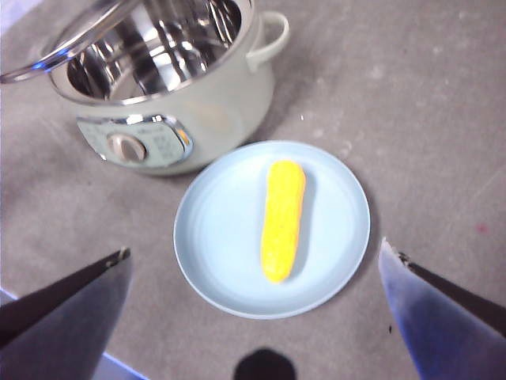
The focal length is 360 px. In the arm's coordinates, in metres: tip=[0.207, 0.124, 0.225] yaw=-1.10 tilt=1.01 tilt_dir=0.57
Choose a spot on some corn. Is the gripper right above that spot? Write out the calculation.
Corn: at (282, 218)
Going straight down, the gripper lands at: (295, 366)
Offset right in the picture ≈ -0.004 m
Offset up in the picture ≈ 0.123 m
Picture right, in the arm's axes = (cos(yaw), sin(yaw)) = (cos(-1.10), sin(-1.10)) = (0.454, -0.891)
Picture up, in the arm's axes = (-sin(yaw), cos(yaw)) = (0.891, 0.454)
Move = offset right · picture right + offset up · picture up = -0.004 · (0.454, -0.891) + 0.123 · (0.891, 0.454) = (0.108, 0.059) m
Goal = tip + move = (0.207, 0.124) + (0.108, 0.059) = (0.315, 0.183) m
Length of the move = √(0.108² + 0.059²) = 0.123 m
Lined up (within 0.02 m)? 0.123 ≥ 0.02, so no
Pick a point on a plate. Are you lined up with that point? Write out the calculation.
Plate: at (224, 237)
Going straight down, the gripper lands at: (295, 366)
Offset right in the picture ≈ -0.068 m
Offset up in the picture ≈ 0.124 m
Picture right, in the arm's axes = (cos(yaw), sin(yaw)) = (cos(-1.10), sin(-1.10)) = (0.454, -0.891)
Picture up, in the arm's axes = (-sin(yaw), cos(yaw)) = (0.891, 0.454)
Move = offset right · picture right + offset up · picture up = -0.068 · (0.454, -0.891) + 0.124 · (0.891, 0.454) = (0.080, 0.117) m
Goal = tip + move = (0.207, 0.124) + (0.080, 0.117) = (0.287, 0.241) m
Length of the move = √(0.080² + 0.117²) = 0.142 m
Lined up (within 0.02 m)? 0.142 ≥ 0.02, so no
